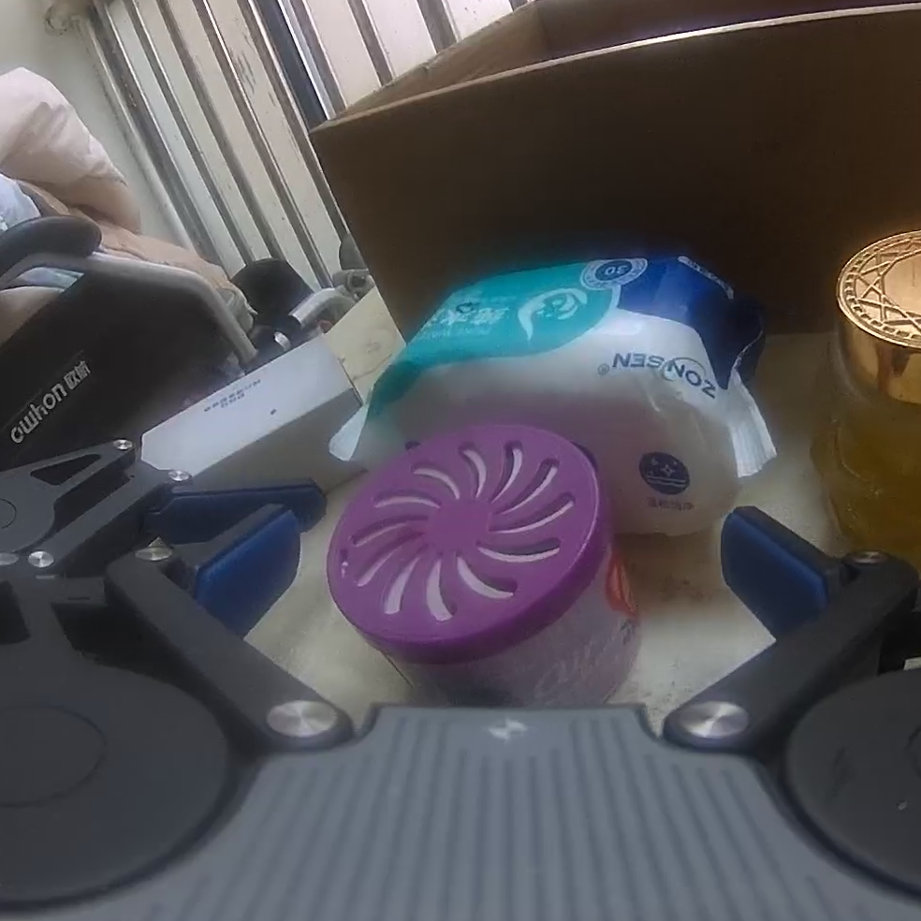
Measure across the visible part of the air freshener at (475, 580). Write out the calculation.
Physical size ≈ 6.3 cm
Edge pixels: (341, 614), (611, 546)
Size in the image = sqrt((611 - 341)^2 + (614 - 546)^2) = 278 px
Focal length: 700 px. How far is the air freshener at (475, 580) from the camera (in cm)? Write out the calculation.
Depth = focal length * physical size / size in the image = 700 * 6.3 / 278 = 15.9 cm
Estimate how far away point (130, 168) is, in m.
1.596
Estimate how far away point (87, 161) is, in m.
0.688
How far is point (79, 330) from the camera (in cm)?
53.6
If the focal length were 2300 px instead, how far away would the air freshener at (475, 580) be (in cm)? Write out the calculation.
Depth = focal length * physical size / size in the image = 2300 * 6.3 / 278 = 52.1 cm
